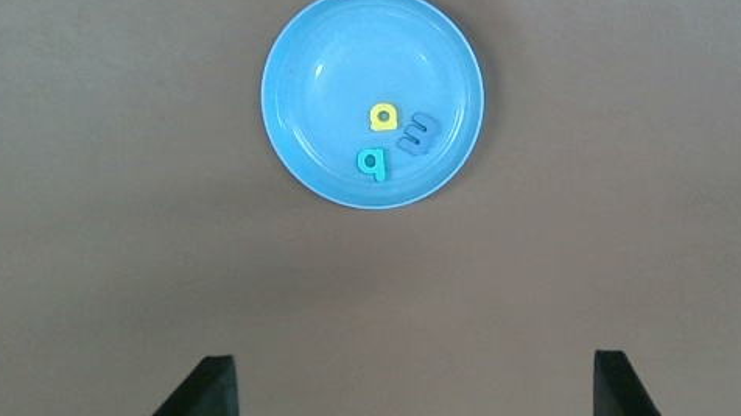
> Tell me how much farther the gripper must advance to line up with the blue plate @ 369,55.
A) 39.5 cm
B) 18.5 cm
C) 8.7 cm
A
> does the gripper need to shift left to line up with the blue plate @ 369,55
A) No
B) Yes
B
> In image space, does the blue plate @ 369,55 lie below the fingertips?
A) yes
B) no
B
